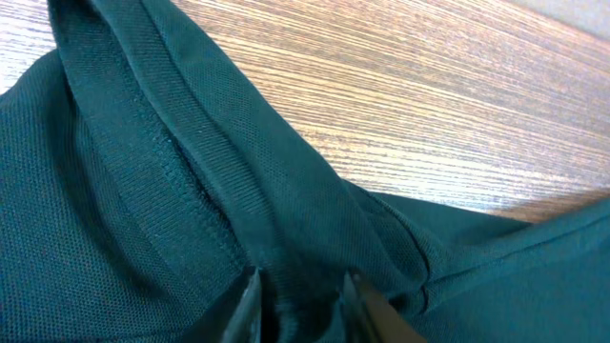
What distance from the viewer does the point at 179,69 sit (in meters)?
0.11

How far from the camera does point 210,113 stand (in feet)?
0.36

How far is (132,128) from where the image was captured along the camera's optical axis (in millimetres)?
108

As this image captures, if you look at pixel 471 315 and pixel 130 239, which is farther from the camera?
pixel 471 315

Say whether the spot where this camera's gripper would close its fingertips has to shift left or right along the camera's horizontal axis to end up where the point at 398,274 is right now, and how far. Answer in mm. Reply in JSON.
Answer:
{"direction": "right", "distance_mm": 37}

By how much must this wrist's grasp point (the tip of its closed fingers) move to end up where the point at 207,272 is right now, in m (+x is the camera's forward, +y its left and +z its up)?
(0.006, 0.031, 0.001)

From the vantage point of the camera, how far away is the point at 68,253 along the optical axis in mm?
89

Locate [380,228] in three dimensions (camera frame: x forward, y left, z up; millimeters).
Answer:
(127, -31, -23)

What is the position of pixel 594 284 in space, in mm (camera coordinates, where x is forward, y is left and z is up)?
(175, -165, -64)

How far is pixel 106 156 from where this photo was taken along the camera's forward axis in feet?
0.34

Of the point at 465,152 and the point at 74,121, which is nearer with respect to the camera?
the point at 74,121

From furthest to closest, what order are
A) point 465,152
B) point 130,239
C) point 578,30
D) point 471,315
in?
1. point 578,30
2. point 465,152
3. point 471,315
4. point 130,239

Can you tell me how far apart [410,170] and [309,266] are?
7.9 centimetres

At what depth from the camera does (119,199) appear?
0.10 m

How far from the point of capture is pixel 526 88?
207 millimetres

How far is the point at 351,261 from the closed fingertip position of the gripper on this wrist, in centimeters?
2.3

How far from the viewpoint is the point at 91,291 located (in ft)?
0.29

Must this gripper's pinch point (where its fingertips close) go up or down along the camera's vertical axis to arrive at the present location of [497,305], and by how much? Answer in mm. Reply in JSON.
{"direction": "down", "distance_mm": 30}

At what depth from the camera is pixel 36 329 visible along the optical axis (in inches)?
3.31

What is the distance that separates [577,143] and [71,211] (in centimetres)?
28.4

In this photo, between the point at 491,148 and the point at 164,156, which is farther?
the point at 491,148

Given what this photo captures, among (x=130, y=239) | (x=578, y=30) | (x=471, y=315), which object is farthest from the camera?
(x=578, y=30)

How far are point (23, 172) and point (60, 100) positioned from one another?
0.092 feet

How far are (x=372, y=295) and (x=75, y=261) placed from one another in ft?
0.28

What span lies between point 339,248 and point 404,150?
0.236 feet

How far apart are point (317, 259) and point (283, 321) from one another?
0.02 metres

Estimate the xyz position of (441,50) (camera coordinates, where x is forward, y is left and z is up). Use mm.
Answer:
(189, -84, 75)
